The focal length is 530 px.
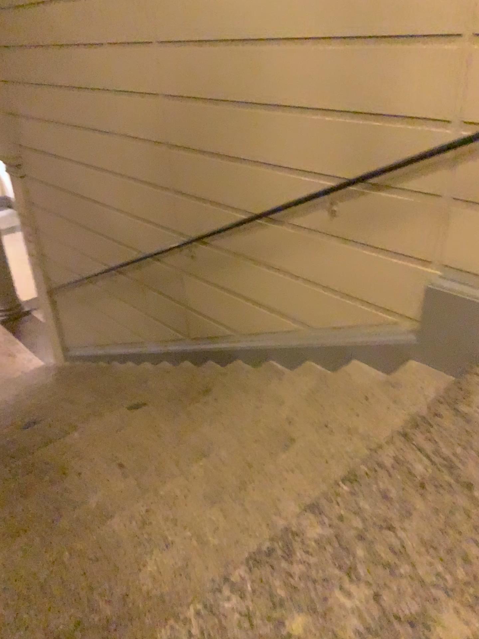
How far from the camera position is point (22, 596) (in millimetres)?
1756

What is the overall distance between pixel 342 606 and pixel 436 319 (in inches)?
56.4

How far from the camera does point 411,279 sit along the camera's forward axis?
2504mm

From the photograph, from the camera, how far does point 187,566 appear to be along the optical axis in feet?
5.42

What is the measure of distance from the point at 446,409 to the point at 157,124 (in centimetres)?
258

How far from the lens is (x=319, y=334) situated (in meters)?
3.09

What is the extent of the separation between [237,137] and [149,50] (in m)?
0.90

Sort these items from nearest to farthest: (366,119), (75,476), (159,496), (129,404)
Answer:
1. (159,496)
2. (366,119)
3. (75,476)
4. (129,404)

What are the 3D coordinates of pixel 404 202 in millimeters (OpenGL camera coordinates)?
(741, 494, -2389)

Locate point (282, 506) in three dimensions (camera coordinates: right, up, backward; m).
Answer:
(0.15, -0.66, -1.81)

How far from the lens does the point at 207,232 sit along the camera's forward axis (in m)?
3.58

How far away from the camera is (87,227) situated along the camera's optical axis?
486cm

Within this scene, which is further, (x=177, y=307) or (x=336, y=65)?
(x=177, y=307)

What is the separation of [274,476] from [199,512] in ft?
0.98

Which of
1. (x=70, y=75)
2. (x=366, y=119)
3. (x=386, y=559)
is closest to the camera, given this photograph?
(x=386, y=559)

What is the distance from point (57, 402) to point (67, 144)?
7.13ft

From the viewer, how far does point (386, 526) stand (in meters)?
1.58

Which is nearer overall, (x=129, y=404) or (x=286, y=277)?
(x=286, y=277)

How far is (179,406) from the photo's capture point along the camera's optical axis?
324 centimetres

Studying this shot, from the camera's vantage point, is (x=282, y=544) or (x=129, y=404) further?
(x=129, y=404)

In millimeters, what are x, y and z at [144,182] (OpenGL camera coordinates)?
(-687, 955, -3914)

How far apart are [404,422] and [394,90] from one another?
53.7 inches

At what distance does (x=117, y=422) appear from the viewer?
332cm
